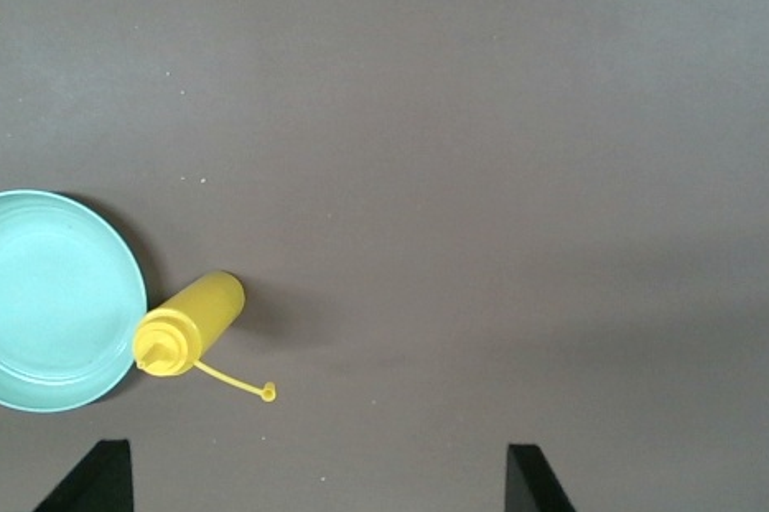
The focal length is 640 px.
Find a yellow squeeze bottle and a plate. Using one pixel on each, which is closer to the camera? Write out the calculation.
Yellow squeeze bottle: at (178, 330), depth ≈ 42.0 cm
Plate: at (32, 285), depth ≈ 56.7 cm
Depths: 42.0 < 56.7
Answer: yellow squeeze bottle
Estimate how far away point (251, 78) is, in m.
0.541
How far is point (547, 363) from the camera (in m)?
0.569
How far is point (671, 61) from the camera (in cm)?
53.0
